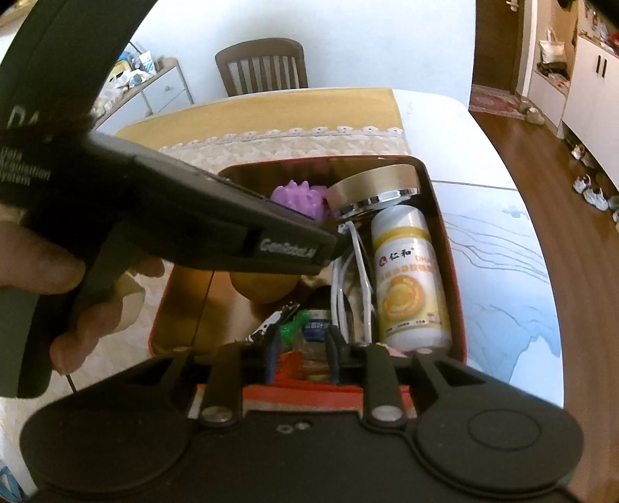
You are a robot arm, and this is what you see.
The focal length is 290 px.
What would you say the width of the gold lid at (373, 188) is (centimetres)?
2.9 cm
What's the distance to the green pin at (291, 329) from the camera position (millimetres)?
188 mm
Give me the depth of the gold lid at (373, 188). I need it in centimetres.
18.4 cm
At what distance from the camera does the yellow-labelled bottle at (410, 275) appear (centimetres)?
16.2 cm
